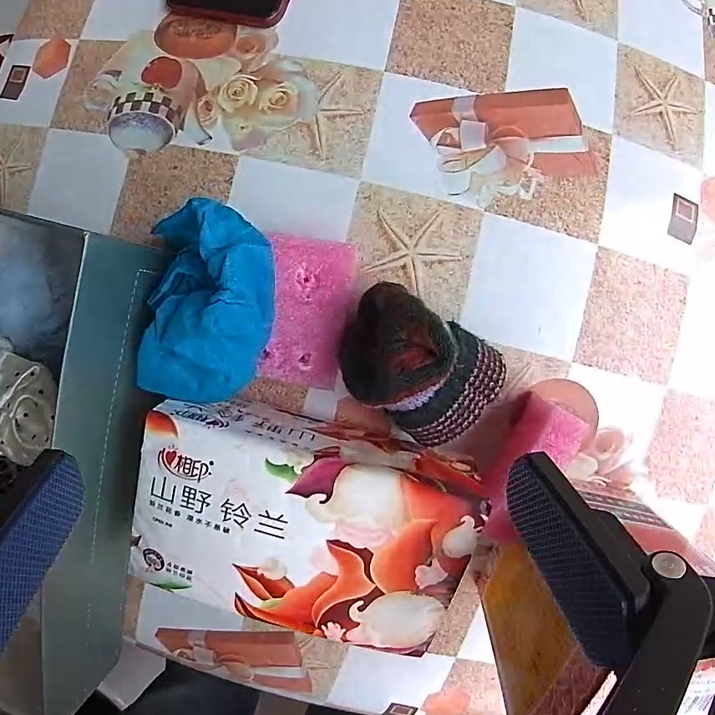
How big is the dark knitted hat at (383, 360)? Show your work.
Real size ≈ 4.8 cm
Endpoints: (352, 395), (429, 309)
Size in the image = √((429 - 352)² + (395 - 309)²) = 115 px
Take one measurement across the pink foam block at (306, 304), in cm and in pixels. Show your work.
Real size ≈ 6.9 cm
Endpoints: (298, 383), (313, 240)
Size in the image = √((313 - 298)² + (383 - 240)²) = 144 px
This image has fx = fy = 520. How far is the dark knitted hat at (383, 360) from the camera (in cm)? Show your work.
Depth = focal length · real size / size in the image = 520 · 4.8 / 115 = 21.7 cm
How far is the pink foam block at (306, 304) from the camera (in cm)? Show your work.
Depth = focal length · real size / size in the image = 520 · 6.9 / 144 = 24.9 cm
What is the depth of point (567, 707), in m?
0.11
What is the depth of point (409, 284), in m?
0.26
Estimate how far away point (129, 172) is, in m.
0.28
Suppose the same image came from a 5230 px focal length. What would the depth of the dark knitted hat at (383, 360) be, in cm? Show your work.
Depth = focal length · real size / size in the image = 5230 · 4.8 / 115 = 218.3 cm
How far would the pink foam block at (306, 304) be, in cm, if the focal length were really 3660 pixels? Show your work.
Depth = focal length · real size / size in the image = 3660 · 6.9 / 144 = 175.4 cm
